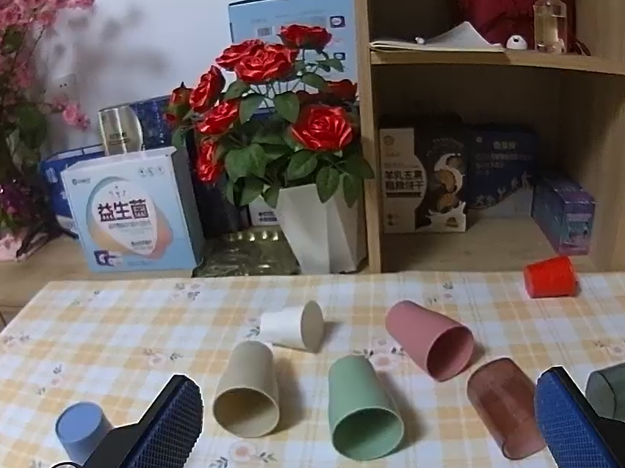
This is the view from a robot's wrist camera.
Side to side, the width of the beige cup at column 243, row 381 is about 62 mm.
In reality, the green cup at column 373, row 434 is 61 mm wide.
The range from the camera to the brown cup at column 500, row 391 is 422 mm.
